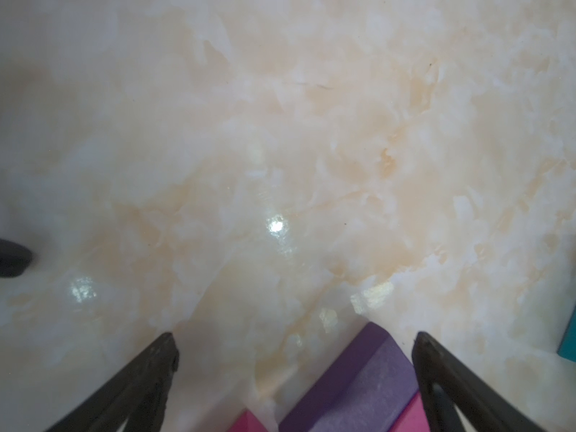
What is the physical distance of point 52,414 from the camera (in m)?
0.09

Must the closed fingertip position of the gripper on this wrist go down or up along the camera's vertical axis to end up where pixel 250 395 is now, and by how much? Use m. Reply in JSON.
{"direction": "down", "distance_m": 0.023}

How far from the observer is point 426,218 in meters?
0.13

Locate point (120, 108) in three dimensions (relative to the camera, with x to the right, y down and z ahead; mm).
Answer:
(-70, -43, 104)

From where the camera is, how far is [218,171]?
11.1 centimetres

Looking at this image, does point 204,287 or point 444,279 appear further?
point 444,279

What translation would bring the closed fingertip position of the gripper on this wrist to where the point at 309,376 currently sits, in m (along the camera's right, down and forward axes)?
(0.006, 0.020, 0.016)

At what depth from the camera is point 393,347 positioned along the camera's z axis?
0.11 meters

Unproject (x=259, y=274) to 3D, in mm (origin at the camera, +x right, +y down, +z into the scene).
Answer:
(-13, 24, 111)

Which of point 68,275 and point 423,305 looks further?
point 423,305

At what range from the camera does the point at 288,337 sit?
0.11m

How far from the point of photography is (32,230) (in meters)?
0.09

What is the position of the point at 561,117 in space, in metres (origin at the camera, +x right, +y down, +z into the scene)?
(0.198, -0.067, 0.166)

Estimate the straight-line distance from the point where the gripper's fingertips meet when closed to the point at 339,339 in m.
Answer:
0.03

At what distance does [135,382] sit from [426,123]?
6.79 inches

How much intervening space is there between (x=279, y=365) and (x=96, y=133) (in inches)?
4.72

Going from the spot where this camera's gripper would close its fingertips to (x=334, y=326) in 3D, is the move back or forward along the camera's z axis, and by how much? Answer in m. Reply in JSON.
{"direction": "forward", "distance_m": 0.020}

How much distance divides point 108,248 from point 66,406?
5.4 cm

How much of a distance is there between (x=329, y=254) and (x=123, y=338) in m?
0.09

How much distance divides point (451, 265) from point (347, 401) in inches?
3.48

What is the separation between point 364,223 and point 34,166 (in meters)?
0.14

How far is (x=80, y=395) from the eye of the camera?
93mm

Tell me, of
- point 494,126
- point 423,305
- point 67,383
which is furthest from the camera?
point 494,126

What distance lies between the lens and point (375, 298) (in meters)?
0.12

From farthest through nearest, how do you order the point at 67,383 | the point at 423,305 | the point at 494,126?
the point at 494,126 → the point at 423,305 → the point at 67,383

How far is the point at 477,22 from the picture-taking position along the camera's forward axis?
0.16 meters

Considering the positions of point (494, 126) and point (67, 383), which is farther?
point (494, 126)
